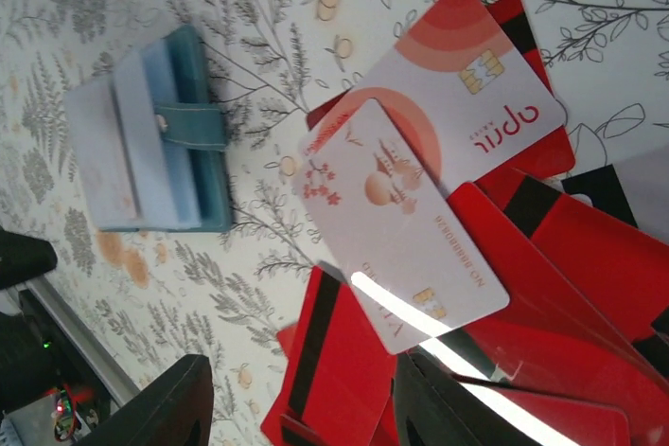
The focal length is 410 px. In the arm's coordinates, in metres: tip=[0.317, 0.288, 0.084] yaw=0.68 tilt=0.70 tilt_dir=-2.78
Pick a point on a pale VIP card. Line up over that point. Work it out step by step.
Pale VIP card: pixel (413, 265)
Where the gripper would land: (429, 287)
Error right in the picture ≈ -0.007 m
Error up in the picture ≈ 0.007 m
Picture right, in the arm's axes = (cos(yaw), sin(yaw)) = (cos(0.68), sin(0.68)) = (0.778, 0.629)
Picture up, in the arm's axes = (-sin(yaw), cos(yaw)) = (-0.629, 0.778)
Move = error right · picture right + error up · picture up = -0.007 · (0.778, 0.629) + 0.007 · (-0.629, 0.778) = (-0.010, 0.001) m
Goal = tip + move = (0.317, 0.288) + (-0.010, 0.001) = (0.307, 0.289) m
Distance to move = √((-0.010)² + 0.001²) = 0.010 m
Lined up to begin with (within 0.02 m)? 0.010 < 0.02, so yes
